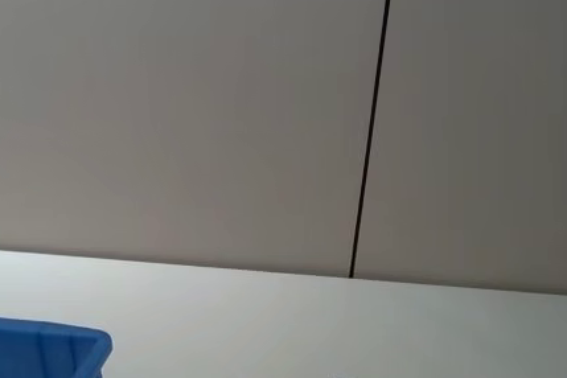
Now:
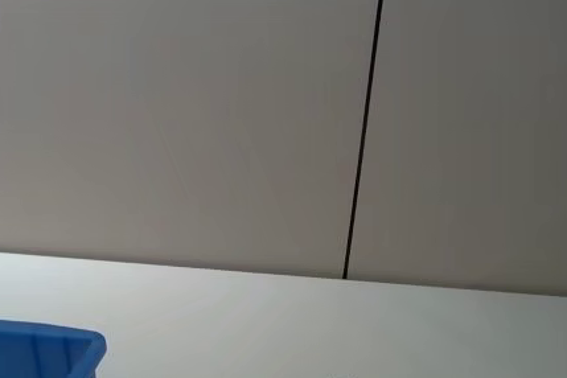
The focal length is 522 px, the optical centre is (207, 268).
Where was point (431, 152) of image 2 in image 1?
[439, 150]
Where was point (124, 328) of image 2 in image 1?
[129, 326]
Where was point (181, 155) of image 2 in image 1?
[187, 153]
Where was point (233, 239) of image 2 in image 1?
[239, 238]
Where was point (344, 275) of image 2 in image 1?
[350, 274]
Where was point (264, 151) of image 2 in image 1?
[271, 149]
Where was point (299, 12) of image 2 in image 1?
[306, 9]
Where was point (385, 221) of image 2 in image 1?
[392, 219]
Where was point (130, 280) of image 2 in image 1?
[135, 279]
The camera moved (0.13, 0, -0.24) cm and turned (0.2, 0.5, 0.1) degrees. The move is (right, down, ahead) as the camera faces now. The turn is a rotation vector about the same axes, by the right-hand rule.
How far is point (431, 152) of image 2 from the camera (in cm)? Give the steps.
Match in image 1: (439, 150)
Lens distortion: small
Without the rotation = (439, 150) rotated by (-0.2, -0.5, -0.1) degrees = (433, 152)
Parallax in x = 433 - 431 = 2 px, too small to triangulate
Depth ≈ 50.3 cm
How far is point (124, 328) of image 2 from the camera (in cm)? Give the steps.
Match in image 1: (129, 326)
Lens distortion: small
Without the rotation = (129, 326) rotated by (-0.2, -0.5, -0.1) degrees = (124, 328)
Parallax in x = 124 - 124 = 0 px, too small to triangulate
Depth ≈ 48.5 cm
